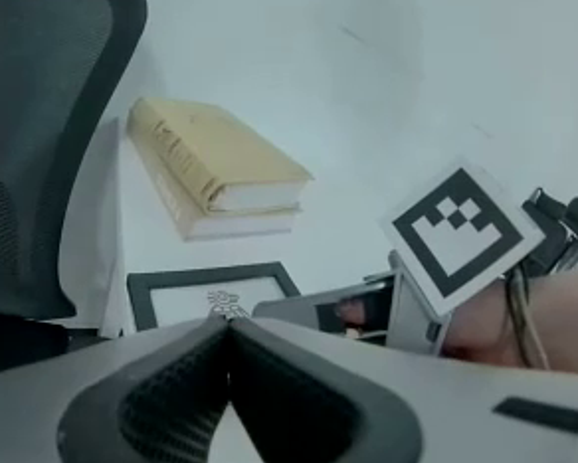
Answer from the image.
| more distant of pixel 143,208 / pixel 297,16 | Pixel 297,16. |
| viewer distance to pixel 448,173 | 17 centimetres. |
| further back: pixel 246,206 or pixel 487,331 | Pixel 246,206. |
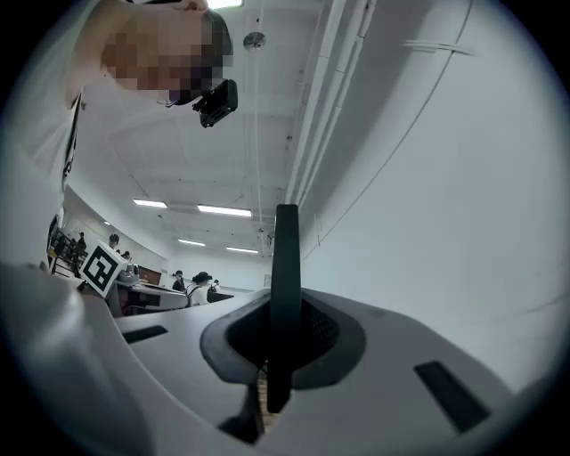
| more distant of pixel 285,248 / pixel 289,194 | Pixel 289,194. |
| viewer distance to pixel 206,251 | 626 centimetres. |
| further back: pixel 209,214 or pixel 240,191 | Pixel 209,214. |
